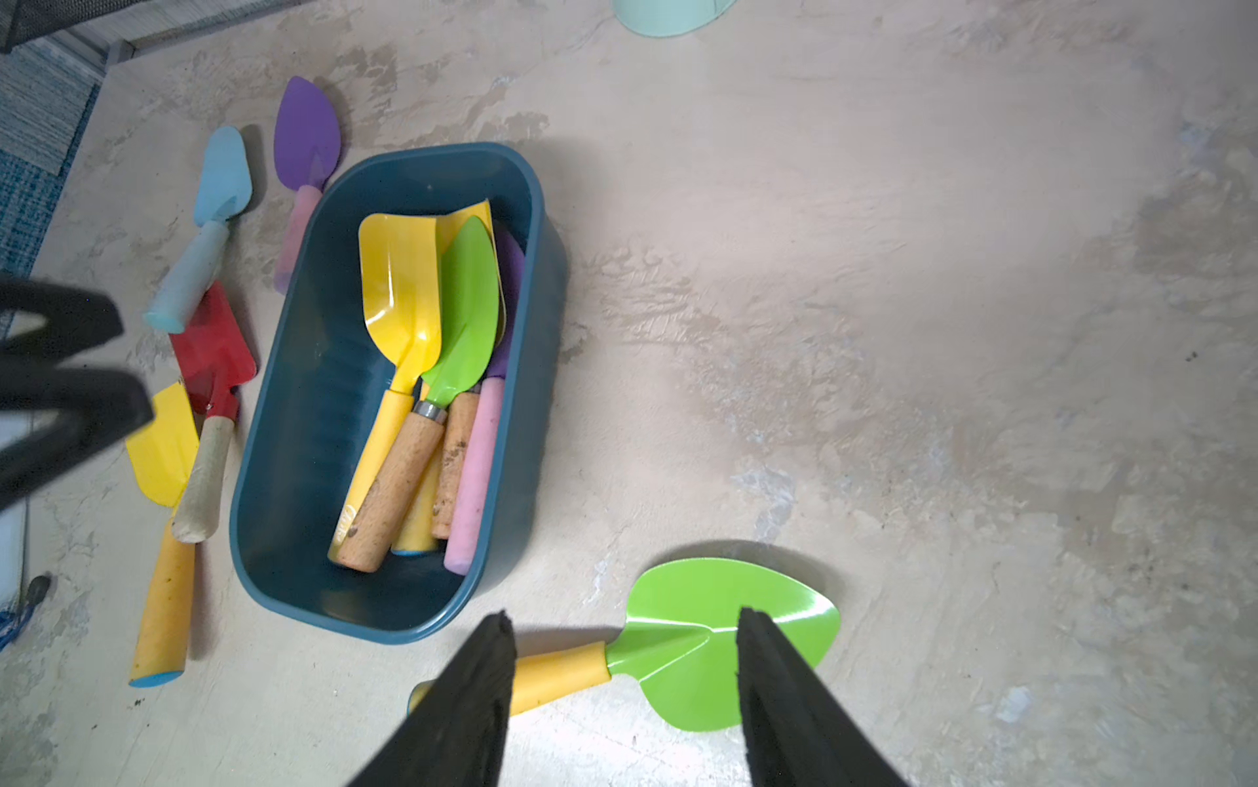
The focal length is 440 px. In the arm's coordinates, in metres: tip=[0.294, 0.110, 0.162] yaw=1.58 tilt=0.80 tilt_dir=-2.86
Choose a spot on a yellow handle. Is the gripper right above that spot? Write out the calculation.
Yellow handle: pixel (395, 405)
Where the gripper would land: (697, 583)
Error right in the image ≈ -0.180 m
Error up in the image ≈ 0.094 m
Image right, in the arm's axes = (cos(yaw), sin(yaw)) = (cos(1.58), sin(1.58)) = (-0.009, 1.000)
Image up, in the arm's axes = (-sin(yaw), cos(yaw)) = (-1.000, -0.009)
Move = error right * image right + error up * image up = -0.180 * (-0.009, 1.000) + 0.094 * (-1.000, -0.009) = (-0.092, -0.181) m
Target = tip + move = (0.294, 0.110) + (-0.092, -0.181) = (0.202, -0.071) m
Distance to move = sqrt((-0.092)^2 + (-0.181)^2) = 0.203 m
Lined up (within 0.02 m)? 0.203 >= 0.02, so no
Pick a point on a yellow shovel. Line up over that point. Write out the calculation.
Yellow shovel: pixel (164, 444)
Where the gripper would land: (697, 583)
Error right in the image ≈ -0.414 m
Error up in the image ≈ 0.084 m
Image right, in the arm's axes = (cos(yaw), sin(yaw)) = (cos(1.58), sin(1.58)) = (-0.009, 1.000)
Image up, in the arm's axes = (-sin(yaw), cos(yaw)) = (-1.000, -0.009)
Move = error right * image right + error up * image up = -0.414 * (-0.009, 1.000) + 0.084 * (-1.000, -0.009) = (-0.080, -0.415) m
Target = tip + move = (0.294, 0.110) + (-0.080, -0.415) = (0.214, -0.305) m
Distance to move = sqrt((-0.080)^2 + (-0.415)^2) = 0.423 m
Lined up to begin with (within 0.02 m)? 0.423 >= 0.02, so no
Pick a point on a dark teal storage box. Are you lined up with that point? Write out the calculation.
Dark teal storage box: pixel (329, 372)
Where the gripper would land: (697, 583)
Error right in the image ≈ -0.228 m
Error up in the image ≈ 0.115 m
Image right, in the arm's axes = (cos(yaw), sin(yaw)) = (cos(1.58), sin(1.58)) = (-0.009, 1.000)
Image up, in the arm's axes = (-sin(yaw), cos(yaw)) = (-1.000, -0.009)
Move = error right * image right + error up * image up = -0.228 * (-0.009, 1.000) + 0.115 * (-1.000, -0.009) = (-0.113, -0.229) m
Target = tip + move = (0.294, 0.110) + (-0.113, -0.229) = (0.181, -0.119) m
Distance to move = sqrt((-0.113)^2 + (-0.229)^2) = 0.255 m
Lined up (within 0.02 m)? 0.255 >= 0.02, so no
